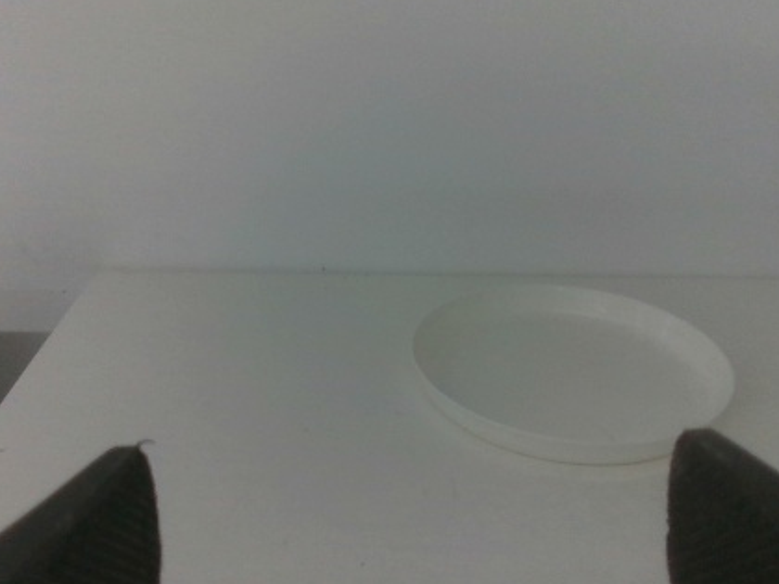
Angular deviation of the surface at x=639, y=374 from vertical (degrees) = 90 degrees
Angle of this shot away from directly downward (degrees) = 64 degrees
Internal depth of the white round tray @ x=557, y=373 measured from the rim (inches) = 0.6 inches
